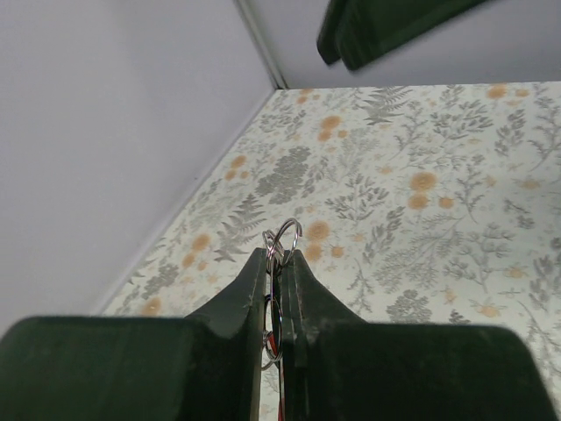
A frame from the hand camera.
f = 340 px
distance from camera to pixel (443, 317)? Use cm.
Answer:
Approximately 39.9 cm
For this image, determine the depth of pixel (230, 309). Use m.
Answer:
Approximately 0.082 m
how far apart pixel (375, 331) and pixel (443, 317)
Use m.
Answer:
Approximately 0.423 m
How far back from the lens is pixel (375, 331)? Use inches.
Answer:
Approximately 1.3 in
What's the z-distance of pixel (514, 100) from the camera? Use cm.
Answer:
Approximately 55.5 cm
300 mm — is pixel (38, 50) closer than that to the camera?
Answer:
No
